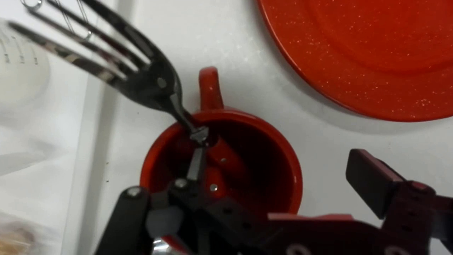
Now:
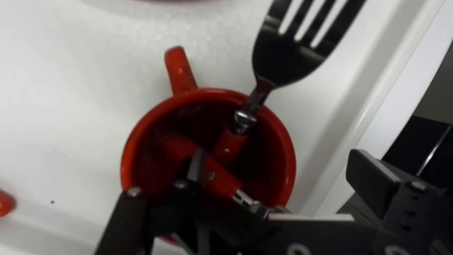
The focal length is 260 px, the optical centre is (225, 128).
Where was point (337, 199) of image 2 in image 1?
out of view
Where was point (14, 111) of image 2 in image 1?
hidden
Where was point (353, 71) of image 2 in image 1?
out of view
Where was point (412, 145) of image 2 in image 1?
out of view
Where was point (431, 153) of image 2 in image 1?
out of view
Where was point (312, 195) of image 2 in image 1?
out of view
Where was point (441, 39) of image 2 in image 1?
out of view
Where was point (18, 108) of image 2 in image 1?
hidden
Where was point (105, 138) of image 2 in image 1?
hidden
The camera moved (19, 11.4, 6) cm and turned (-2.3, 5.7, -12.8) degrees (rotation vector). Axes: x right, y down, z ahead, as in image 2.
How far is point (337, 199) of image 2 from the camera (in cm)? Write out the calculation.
In image 1: out of view, so can't triangulate
Depth by eye ≈ 23.9 cm
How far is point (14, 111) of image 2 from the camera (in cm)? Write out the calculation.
In image 1: hidden, so can't triangulate
Depth by eye ≈ 19.2 cm
